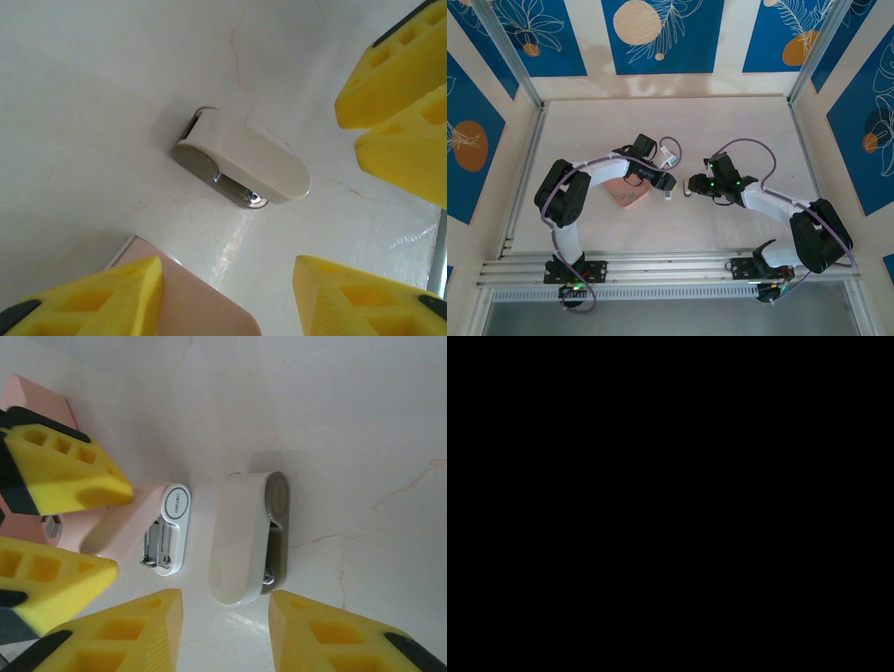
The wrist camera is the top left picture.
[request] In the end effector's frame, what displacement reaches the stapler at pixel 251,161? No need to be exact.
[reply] right: 11 mm, up: 20 mm and forward: 46 mm
